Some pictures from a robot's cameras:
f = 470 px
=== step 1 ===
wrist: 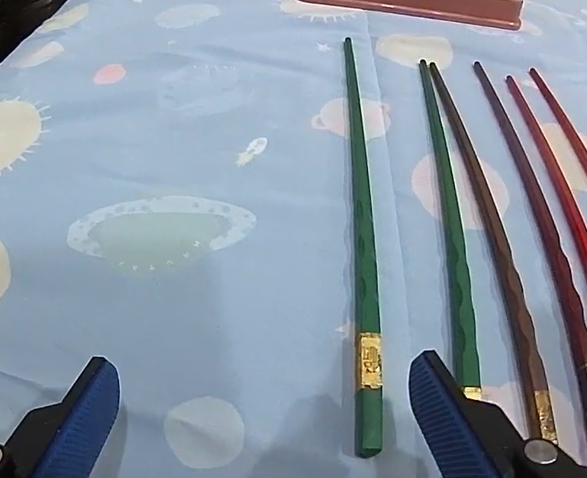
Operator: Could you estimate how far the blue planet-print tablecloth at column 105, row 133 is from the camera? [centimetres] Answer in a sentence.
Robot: The estimated depth of the blue planet-print tablecloth at column 105, row 133 from the camera is 21.5 centimeters.
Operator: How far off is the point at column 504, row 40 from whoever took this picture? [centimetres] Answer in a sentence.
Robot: The distance from the camera to the point at column 504, row 40 comes out to 30.0 centimeters.
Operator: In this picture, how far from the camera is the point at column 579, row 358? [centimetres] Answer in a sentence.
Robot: The image puts the point at column 579, row 358 at a depth of 14.8 centimeters.
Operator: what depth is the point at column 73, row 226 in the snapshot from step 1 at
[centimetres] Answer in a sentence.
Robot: Measured from the camera, the point at column 73, row 226 in the snapshot from step 1 is 17.8 centimeters away.
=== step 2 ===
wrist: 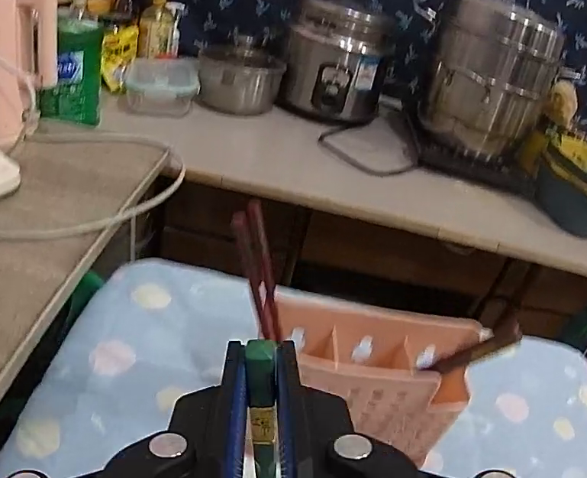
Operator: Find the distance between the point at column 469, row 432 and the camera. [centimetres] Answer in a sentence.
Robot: The depth of the point at column 469, row 432 is 45.3 centimeters.
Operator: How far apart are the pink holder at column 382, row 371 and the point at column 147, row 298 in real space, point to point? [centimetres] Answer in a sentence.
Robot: The point at column 147, row 298 lies at a distance from the pink holder at column 382, row 371 of about 31.6 centimeters.
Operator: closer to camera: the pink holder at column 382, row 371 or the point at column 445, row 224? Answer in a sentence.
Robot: Measured from the camera, the closer of the pink holder at column 382, row 371 and the point at column 445, row 224 is the pink holder at column 382, row 371.
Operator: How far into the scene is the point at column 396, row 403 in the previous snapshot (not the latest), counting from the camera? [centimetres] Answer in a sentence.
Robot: The image puts the point at column 396, row 403 in the previous snapshot (not the latest) at a depth of 14.1 centimeters.
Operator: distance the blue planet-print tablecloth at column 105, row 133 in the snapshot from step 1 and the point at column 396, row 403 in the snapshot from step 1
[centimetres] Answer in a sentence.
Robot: The distance separating the blue planet-print tablecloth at column 105, row 133 in the snapshot from step 1 and the point at column 396, row 403 in the snapshot from step 1 is roughly 18.0 centimeters.
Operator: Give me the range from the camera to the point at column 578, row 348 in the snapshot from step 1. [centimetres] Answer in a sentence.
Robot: The distance from the camera to the point at column 578, row 348 in the snapshot from step 1 is 15.0 centimeters.
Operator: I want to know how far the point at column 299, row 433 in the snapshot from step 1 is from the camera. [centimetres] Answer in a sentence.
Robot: The camera is separated from the point at column 299, row 433 in the snapshot from step 1 by 13.4 centimeters.
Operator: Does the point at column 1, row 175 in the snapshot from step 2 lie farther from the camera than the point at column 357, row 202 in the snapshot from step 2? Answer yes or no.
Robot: no
